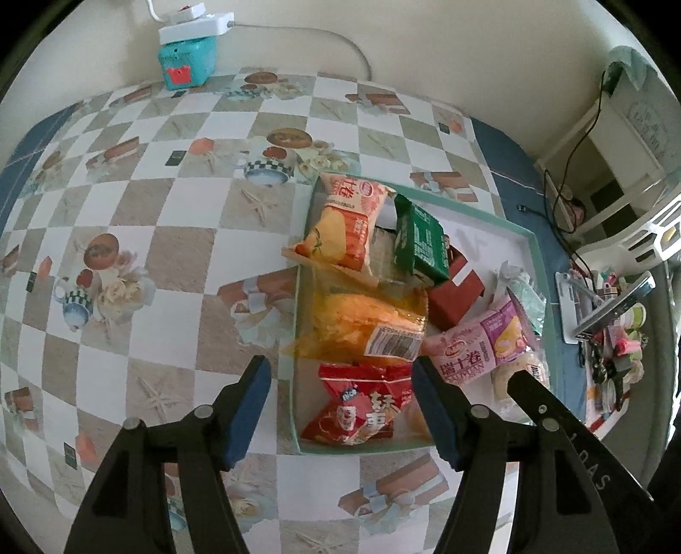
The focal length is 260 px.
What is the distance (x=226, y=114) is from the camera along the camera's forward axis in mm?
258

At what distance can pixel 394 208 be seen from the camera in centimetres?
25.9

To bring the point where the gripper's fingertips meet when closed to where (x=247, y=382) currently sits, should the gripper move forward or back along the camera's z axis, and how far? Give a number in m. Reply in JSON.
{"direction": "back", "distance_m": 0.042}

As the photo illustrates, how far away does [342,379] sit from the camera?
145mm

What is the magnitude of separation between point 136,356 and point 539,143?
2.632 ft

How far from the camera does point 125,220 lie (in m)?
0.192

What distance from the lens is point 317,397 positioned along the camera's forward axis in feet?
0.615

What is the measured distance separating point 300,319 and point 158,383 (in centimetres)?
13.1

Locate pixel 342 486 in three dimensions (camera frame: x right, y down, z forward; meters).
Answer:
(0.003, 0.156, 0.169)

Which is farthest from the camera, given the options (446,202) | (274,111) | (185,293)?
(274,111)

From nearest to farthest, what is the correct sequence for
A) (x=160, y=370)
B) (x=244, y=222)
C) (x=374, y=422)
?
(x=374, y=422)
(x=160, y=370)
(x=244, y=222)

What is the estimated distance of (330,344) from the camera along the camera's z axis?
155mm

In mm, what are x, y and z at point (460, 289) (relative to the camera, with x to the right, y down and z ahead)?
(108, -3, 216)

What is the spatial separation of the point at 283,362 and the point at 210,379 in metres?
0.060

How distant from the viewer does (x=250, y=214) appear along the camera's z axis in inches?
8.81

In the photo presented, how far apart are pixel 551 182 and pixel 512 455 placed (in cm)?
61.1

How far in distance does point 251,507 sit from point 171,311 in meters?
0.173

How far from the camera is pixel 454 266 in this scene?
0.222 m

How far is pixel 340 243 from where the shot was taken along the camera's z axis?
0.169 meters

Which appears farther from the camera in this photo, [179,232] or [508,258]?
[508,258]

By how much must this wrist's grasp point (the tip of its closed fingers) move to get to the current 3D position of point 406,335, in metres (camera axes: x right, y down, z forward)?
(0.045, -0.006, 0.039)

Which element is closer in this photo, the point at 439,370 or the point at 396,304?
the point at 396,304

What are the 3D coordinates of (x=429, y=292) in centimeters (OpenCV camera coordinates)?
(7.4, 0.0, 20.7)

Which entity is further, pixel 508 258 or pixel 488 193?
pixel 488 193

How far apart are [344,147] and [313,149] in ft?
0.124

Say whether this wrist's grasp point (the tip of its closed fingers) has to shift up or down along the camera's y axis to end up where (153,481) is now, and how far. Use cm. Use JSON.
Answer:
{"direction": "down", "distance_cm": 2.0}

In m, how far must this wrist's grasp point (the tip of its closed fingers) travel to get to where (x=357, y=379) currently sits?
0.025
